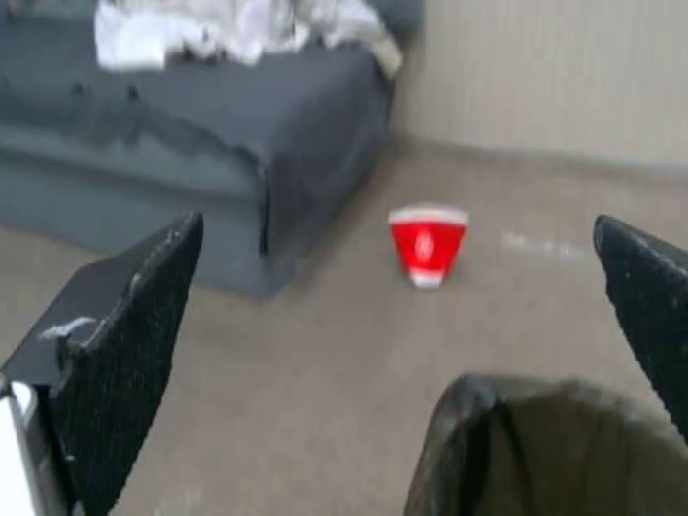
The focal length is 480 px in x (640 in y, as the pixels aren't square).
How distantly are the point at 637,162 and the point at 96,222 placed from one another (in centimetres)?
136.2

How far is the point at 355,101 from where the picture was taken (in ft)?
3.38

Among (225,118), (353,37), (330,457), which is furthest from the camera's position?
(353,37)

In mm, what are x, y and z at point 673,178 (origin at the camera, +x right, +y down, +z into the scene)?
(858, -156, 1226)

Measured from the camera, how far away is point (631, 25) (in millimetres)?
1174

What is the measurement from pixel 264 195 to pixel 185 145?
16.6cm

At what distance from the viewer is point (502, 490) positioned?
1.362 ft

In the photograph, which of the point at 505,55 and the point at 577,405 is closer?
the point at 577,405

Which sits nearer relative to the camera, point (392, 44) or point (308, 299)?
point (308, 299)

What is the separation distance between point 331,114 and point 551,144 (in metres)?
0.74

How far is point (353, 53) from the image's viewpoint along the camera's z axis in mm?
1078

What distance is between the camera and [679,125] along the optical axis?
1.23 metres

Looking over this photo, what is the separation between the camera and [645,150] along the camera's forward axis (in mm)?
1271

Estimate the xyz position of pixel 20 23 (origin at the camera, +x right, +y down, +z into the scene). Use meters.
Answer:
(-0.951, -0.518, 1.377)

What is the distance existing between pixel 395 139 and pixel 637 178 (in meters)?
0.66

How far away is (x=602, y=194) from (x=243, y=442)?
97.7 centimetres

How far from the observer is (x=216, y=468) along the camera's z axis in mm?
665

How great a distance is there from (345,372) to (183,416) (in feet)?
0.84

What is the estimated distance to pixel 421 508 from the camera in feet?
1.11

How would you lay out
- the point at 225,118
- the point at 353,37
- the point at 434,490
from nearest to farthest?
the point at 434,490 < the point at 225,118 < the point at 353,37

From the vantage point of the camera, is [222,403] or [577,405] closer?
[577,405]

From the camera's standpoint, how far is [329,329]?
33.97 inches

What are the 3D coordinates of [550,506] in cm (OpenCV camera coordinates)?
(17.9, 16.1, 41.9)
